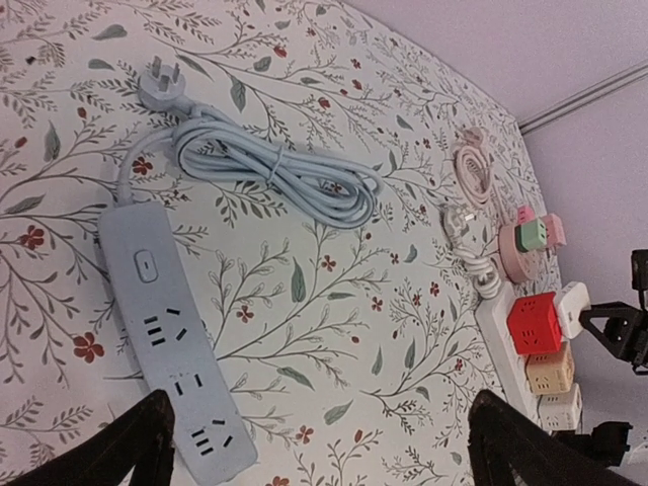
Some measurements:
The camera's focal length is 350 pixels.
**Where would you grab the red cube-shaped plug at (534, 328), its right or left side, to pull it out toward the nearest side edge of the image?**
Right.

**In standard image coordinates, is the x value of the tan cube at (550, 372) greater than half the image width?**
Yes.

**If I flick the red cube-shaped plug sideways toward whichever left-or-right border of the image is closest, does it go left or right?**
Right.

